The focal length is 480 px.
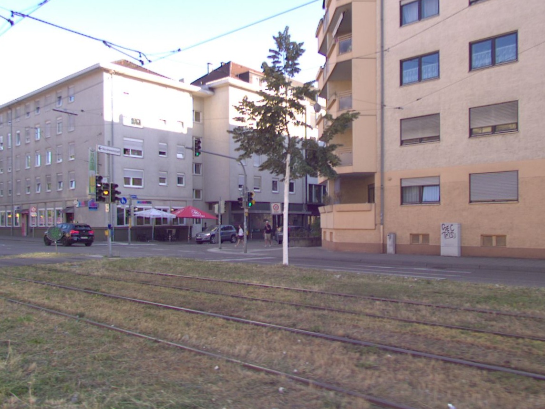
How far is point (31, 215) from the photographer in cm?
5180

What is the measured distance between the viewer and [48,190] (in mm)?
48617

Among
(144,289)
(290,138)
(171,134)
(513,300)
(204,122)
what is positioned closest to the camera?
(513,300)

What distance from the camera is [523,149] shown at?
62.3 ft

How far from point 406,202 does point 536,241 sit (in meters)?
5.77

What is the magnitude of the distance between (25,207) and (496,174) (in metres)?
48.8

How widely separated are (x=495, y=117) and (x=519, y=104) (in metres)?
1.00

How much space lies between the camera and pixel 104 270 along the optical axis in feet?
44.5

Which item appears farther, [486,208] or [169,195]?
[169,195]

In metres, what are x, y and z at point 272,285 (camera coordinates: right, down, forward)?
(0.01, 1.70, 10.26)

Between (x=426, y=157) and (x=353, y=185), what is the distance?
20.4ft

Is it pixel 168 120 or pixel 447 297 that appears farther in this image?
pixel 168 120

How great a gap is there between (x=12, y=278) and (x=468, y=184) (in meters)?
17.4

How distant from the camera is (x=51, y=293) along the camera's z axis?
9.22 metres

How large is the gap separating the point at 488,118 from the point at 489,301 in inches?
557

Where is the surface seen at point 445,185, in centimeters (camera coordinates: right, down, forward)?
(768, -80, 2109)

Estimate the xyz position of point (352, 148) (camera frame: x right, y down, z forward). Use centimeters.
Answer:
(393, -268, 2359)

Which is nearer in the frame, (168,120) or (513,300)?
(513,300)

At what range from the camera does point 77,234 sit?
105 ft

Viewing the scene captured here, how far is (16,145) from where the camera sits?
5401 cm

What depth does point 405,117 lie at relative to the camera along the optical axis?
22.6 meters

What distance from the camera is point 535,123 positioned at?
18.7 metres

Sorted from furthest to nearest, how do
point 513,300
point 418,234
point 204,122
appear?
point 204,122
point 418,234
point 513,300
